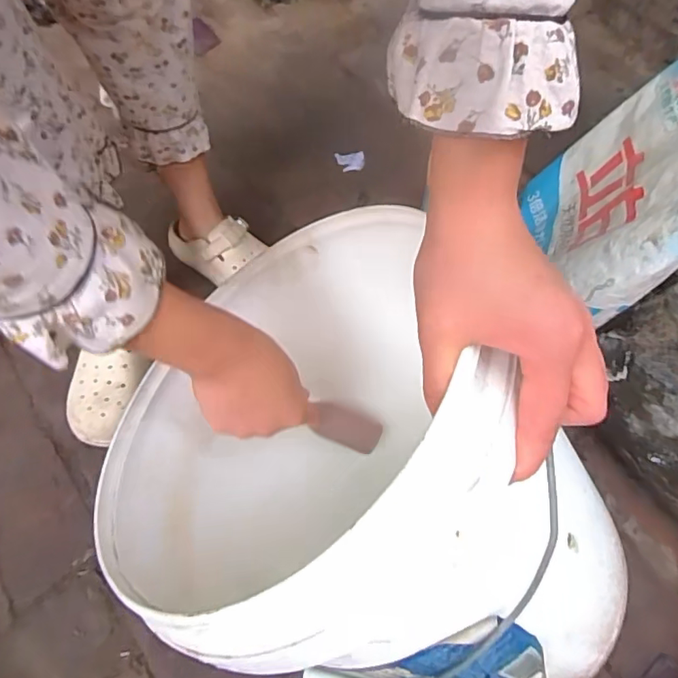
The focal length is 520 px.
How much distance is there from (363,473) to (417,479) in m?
0.35

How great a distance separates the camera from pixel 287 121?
1076 mm

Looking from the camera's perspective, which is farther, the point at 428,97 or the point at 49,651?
the point at 49,651

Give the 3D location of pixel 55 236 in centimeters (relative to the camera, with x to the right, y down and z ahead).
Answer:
(-14.4, -5.2, 26.5)

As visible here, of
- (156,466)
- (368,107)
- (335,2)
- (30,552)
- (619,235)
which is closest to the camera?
(156,466)

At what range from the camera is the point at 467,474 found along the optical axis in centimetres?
23.9

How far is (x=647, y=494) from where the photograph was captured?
65.4 cm

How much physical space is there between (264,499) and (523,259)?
0.40 metres

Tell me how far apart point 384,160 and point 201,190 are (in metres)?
0.36

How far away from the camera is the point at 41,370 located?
0.72 metres

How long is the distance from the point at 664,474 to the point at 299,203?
696 millimetres

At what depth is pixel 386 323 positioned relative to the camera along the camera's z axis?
0.54m

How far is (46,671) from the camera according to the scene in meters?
0.54

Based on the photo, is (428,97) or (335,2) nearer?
(428,97)

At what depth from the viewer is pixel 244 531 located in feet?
1.71

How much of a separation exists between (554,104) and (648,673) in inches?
24.29

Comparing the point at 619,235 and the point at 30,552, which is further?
the point at 30,552

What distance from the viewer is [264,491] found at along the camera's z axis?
547 millimetres

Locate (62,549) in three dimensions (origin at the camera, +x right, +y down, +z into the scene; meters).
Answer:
(-0.319, 0.243, 0.603)

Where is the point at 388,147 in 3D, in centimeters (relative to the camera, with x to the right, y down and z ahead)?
(9.1, -35.4, 96.3)

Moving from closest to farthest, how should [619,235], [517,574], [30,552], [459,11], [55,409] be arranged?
1. [459,11]
2. [517,574]
3. [619,235]
4. [30,552]
5. [55,409]

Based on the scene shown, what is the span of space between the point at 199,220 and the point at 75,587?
0.49 metres

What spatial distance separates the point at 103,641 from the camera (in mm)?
563
